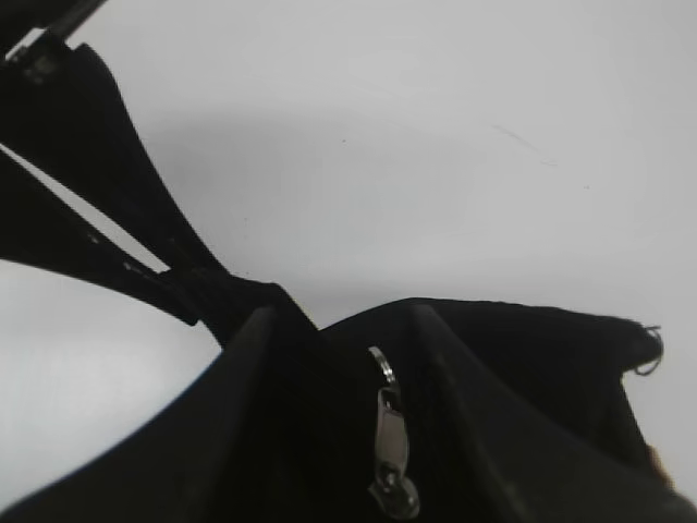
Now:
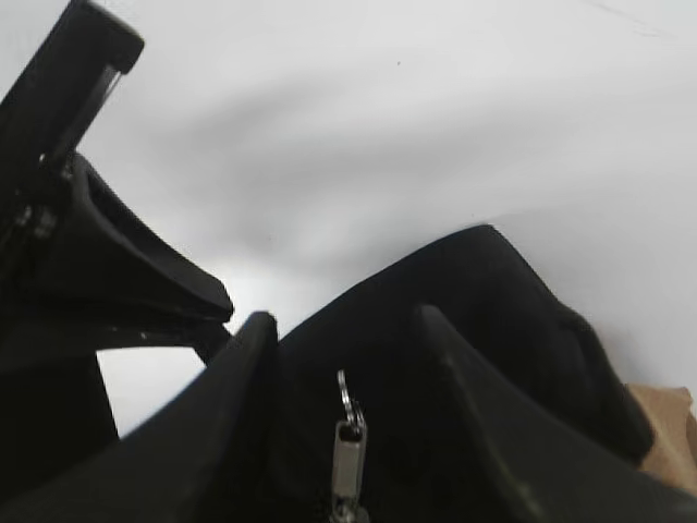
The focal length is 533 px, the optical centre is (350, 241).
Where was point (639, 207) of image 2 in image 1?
[549, 287]
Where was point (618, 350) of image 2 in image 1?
hidden
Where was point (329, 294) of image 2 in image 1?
hidden
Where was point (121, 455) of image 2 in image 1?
on the gripper
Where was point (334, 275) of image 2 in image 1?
hidden
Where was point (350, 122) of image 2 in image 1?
[291, 173]
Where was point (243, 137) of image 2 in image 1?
[177, 171]
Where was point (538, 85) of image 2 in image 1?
[465, 169]
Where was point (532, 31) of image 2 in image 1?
[460, 124]
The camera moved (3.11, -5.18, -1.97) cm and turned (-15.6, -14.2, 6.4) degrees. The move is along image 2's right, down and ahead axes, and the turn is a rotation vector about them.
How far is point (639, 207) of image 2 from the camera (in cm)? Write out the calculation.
Same point in image 1: (549, 287)
Lens distortion: small
Without the rotation = (549, 287) rotated by (15.6, 14.2, -6.4) degrees = (722, 101)
Shift in y = 101 - 207 = -106 px
Pixels from centre = 101 - 241 = -140 px
Depth = (focal length × move down - pixels from centre × move ahead) / shift = (533 × (-5.18) - (-140) × (-1.97)) / (-106) = (-2760.94 - 275.8) / (-106) = -3036.74 / (-106) = 28.6 cm
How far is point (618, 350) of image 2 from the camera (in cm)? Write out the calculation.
Same point in image 1: hidden, so can't triangulate
Depth by eye ≈ 29.0 cm
